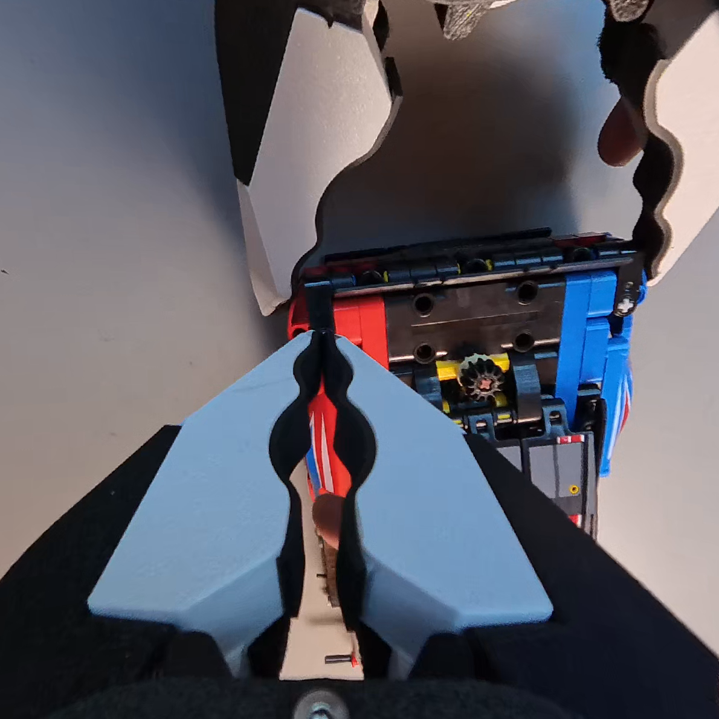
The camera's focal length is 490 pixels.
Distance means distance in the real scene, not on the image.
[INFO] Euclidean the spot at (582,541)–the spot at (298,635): 23.9 centimetres
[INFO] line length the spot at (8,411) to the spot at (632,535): 30.9 centimetres
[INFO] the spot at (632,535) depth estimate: 26.4 centimetres
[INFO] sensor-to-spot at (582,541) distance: 7.5 centimetres
